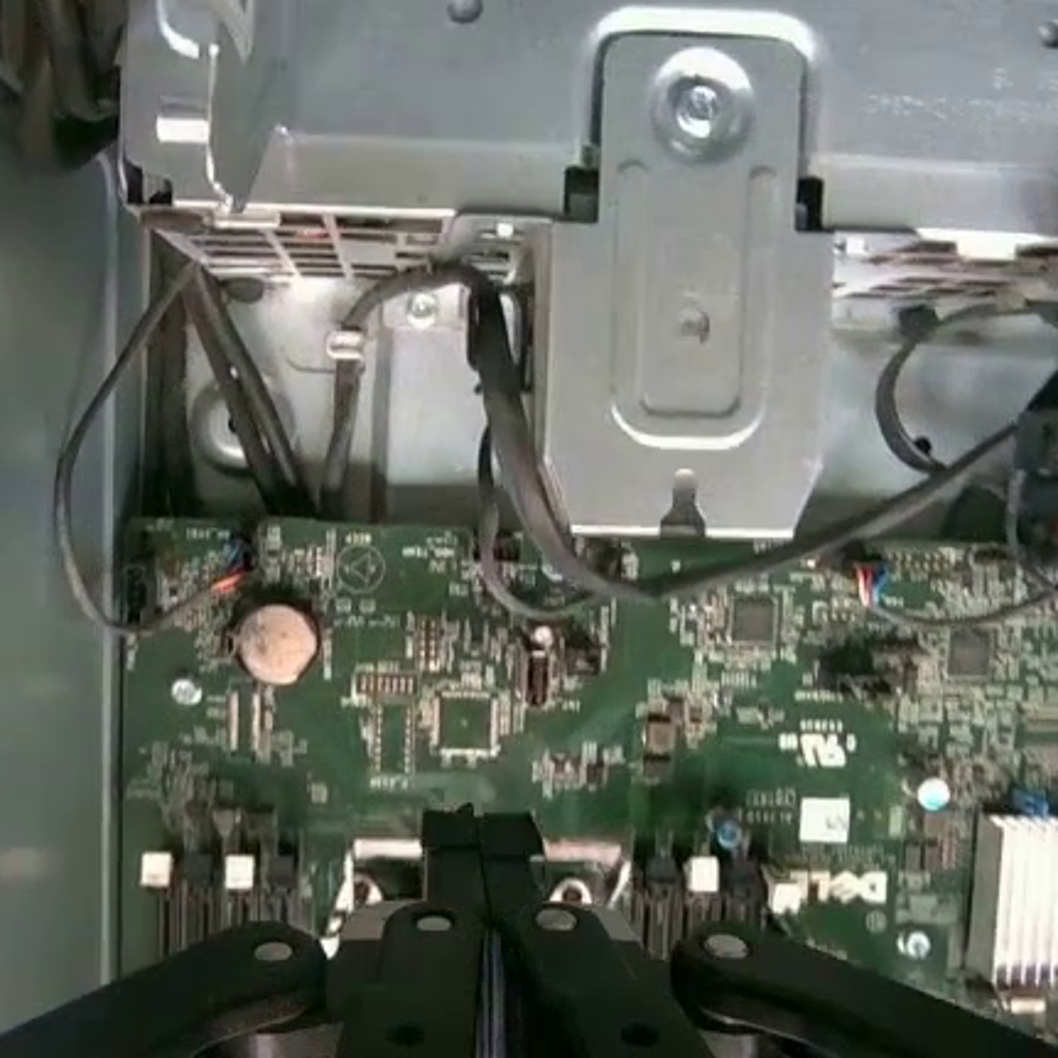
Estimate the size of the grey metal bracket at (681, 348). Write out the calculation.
True size ≈ 8.3 cm
Opposite edges: (675, 525), (692, 36)
Apparent size = √((692 - 675)² + (525 - 36)²) = 489 px
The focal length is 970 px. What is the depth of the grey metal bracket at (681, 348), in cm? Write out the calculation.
Depth = focal length · true size / apparent size = 970 · 8.3 / 489 = 16.5 cm
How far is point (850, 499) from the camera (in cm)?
26.6
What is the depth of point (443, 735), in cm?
25.5
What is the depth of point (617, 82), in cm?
16.3
